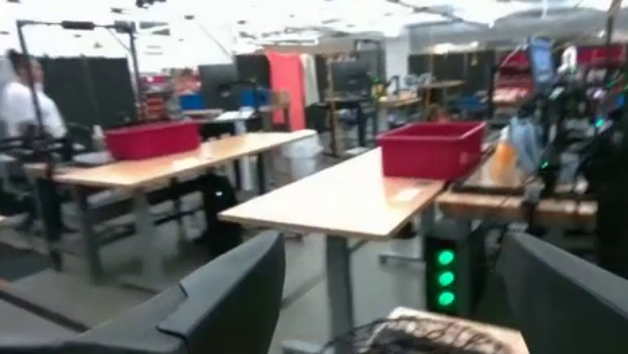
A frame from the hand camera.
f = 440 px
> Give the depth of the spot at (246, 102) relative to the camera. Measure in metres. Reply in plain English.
The camera is separated from the spot at (246, 102) by 4.698 m.
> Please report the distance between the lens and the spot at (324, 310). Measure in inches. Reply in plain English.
The spot at (324, 310) is at a depth of 103.8 in.
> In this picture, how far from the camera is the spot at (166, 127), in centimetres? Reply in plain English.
The z-distance from the camera to the spot at (166, 127) is 326.0 cm.
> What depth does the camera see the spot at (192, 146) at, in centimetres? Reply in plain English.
Relative to the camera, the spot at (192, 146) sits at a depth of 340.2 cm.
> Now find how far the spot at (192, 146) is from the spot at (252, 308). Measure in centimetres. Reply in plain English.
The spot at (252, 308) and the spot at (192, 146) are 344.5 cm apart.
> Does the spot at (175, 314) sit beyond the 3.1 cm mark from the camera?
yes
